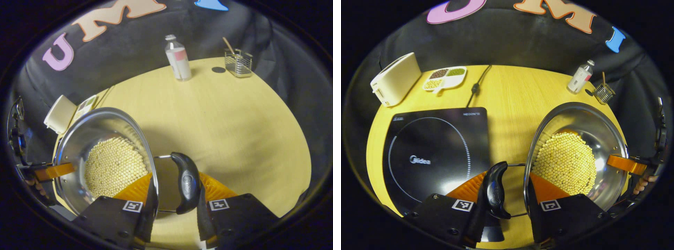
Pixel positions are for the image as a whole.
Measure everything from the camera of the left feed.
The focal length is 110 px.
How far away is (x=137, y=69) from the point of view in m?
0.47

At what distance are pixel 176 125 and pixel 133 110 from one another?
0.17 m

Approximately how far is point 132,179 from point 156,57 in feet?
1.74

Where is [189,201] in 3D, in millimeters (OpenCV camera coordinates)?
(21, 85, 83)

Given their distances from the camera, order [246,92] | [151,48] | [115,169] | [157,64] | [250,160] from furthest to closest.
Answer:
[157,64]
[151,48]
[246,92]
[115,169]
[250,160]

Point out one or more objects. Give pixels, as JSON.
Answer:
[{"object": "small wire basket", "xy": [237, 63]}]

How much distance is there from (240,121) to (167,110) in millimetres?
189

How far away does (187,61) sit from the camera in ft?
0.96

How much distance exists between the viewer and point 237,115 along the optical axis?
0.22 meters

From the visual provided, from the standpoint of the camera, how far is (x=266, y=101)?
209mm

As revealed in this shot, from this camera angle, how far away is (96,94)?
1.833ft

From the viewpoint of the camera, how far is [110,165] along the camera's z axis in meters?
0.21

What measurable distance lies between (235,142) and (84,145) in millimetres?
356

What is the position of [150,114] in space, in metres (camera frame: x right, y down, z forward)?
(-0.044, -0.034, 0.312)

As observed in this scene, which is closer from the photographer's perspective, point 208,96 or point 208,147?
point 208,147

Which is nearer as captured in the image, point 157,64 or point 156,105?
point 156,105

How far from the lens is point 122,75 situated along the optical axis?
19.22 inches

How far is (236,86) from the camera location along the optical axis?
0.889 ft
